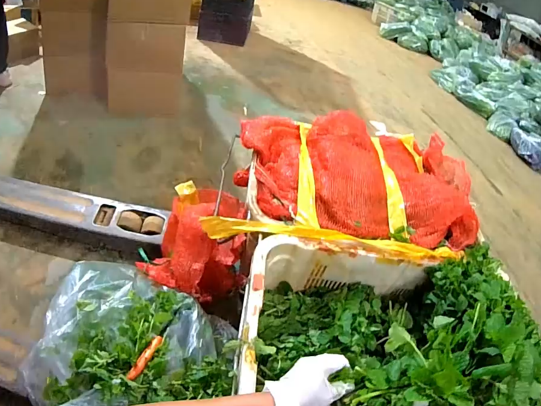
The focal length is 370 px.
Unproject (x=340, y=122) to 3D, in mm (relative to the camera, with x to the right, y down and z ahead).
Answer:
(205, -230, 1041)

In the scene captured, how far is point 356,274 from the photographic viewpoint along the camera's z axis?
2.571 ft

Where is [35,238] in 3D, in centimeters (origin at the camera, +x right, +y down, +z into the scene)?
(-68.6, 12.1, 92.7)

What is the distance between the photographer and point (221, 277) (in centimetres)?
94.7

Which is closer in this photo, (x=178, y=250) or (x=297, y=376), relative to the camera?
(x=297, y=376)

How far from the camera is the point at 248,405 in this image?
346mm

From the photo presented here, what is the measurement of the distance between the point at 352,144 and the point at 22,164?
1.146m

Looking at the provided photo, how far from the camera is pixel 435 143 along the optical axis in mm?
1136

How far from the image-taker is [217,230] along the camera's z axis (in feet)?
2.573

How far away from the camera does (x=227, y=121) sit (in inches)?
66.07

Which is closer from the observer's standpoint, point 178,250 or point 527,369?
point 527,369

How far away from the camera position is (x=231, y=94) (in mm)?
1906

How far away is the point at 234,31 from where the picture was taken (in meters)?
2.416

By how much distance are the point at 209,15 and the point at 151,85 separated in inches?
44.78

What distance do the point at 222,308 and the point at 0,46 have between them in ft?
5.233

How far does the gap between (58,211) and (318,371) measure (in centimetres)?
91.6

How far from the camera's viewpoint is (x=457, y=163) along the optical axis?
3.334 ft

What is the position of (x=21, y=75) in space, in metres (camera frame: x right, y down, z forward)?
(-1.334, -0.676, 1.573)

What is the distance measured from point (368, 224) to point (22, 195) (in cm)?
100.5

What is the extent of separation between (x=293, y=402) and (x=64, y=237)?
87.1 cm
